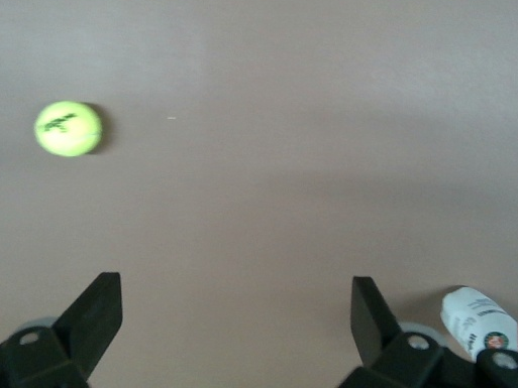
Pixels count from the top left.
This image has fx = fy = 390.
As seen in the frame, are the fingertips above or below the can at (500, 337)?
above
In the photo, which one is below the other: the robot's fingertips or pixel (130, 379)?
pixel (130, 379)
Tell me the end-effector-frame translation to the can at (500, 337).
0.294 meters to the right, 0.186 meters down, 0.282 meters forward
